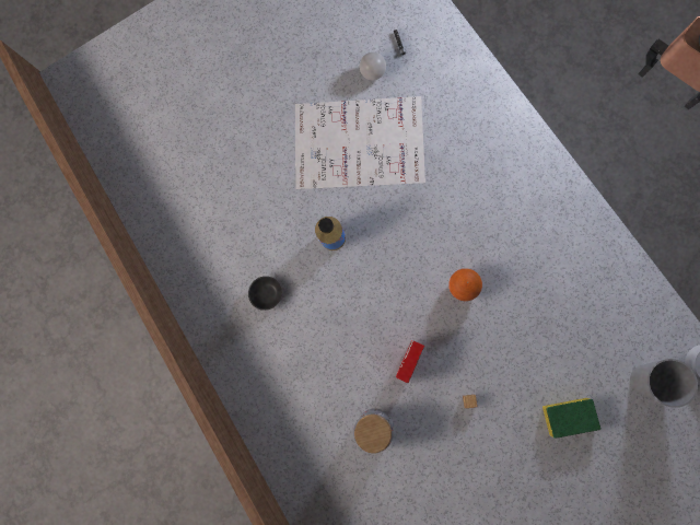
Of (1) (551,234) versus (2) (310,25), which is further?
(2) (310,25)

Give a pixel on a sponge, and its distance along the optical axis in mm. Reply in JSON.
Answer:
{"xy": [571, 418], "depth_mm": 1057}

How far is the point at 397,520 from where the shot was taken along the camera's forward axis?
1.086 meters

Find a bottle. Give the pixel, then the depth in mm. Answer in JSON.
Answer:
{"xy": [330, 233], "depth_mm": 1086}

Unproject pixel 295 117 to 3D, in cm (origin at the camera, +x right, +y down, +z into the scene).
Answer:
(-12.8, -34.2, 125.4)

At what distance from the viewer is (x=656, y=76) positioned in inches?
82.02

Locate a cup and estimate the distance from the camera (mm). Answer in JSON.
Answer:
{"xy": [665, 382], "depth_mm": 1067}

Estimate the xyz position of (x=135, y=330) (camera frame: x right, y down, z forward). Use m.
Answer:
(-0.849, 0.270, 2.096)

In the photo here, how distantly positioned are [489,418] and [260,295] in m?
0.555

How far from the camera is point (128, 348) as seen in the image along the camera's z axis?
6.846 ft

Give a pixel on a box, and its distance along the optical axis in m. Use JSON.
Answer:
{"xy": [409, 361], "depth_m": 1.064}

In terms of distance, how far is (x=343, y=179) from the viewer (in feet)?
3.994

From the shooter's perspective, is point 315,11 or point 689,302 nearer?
point 315,11

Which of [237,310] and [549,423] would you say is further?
[237,310]

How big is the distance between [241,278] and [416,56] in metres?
0.662

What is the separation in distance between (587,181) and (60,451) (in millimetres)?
2065

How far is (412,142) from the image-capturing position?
1218mm

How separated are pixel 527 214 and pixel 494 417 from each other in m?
0.440

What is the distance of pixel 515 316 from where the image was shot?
3.717 feet

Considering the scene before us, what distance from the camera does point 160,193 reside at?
4.108ft

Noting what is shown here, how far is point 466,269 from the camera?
3.641 feet
